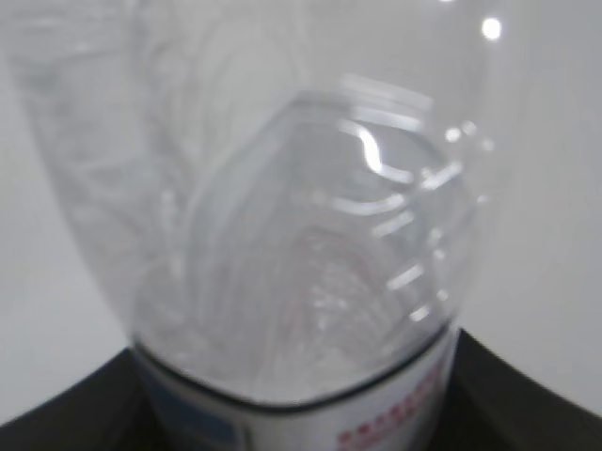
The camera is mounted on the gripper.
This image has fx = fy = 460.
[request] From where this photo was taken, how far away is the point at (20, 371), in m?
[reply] 0.351
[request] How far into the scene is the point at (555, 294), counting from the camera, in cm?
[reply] 28.4
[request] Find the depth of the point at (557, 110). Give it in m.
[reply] 0.316
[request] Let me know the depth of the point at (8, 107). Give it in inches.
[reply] 13.1
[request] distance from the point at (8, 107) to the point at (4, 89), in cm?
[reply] 1.3
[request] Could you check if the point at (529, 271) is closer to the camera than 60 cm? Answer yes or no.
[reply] yes
